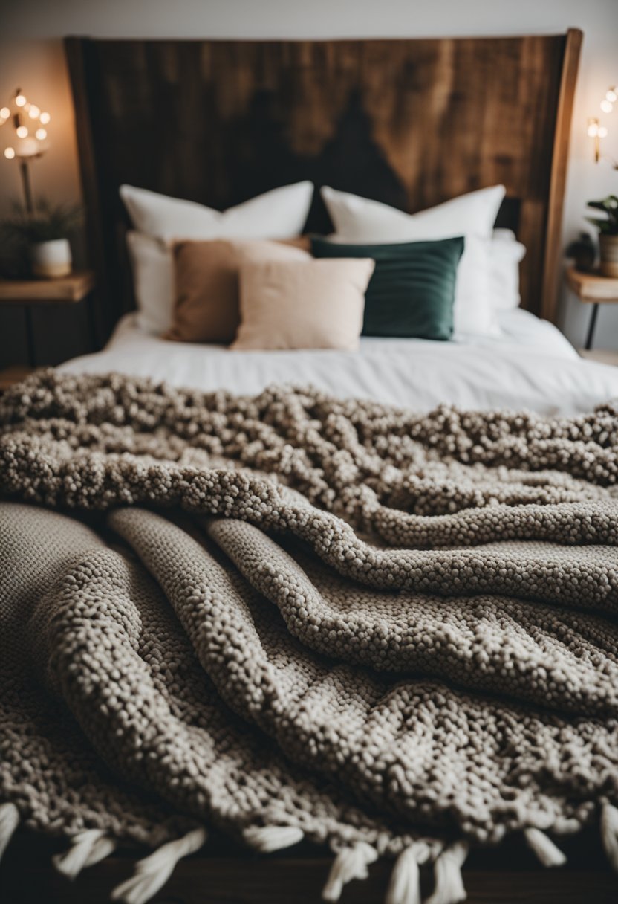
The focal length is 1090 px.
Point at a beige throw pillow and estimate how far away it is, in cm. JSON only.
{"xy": [217, 284], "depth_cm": 349.6}
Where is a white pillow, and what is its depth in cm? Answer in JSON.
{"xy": [197, 227], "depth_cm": 378.8}
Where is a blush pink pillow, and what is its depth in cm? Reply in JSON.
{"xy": [301, 302], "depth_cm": 334.5}
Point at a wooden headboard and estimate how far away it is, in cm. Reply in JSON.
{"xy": [326, 131], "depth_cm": 390.5}
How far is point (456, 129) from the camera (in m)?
3.88
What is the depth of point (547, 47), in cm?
377.2
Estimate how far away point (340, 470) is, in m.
2.49
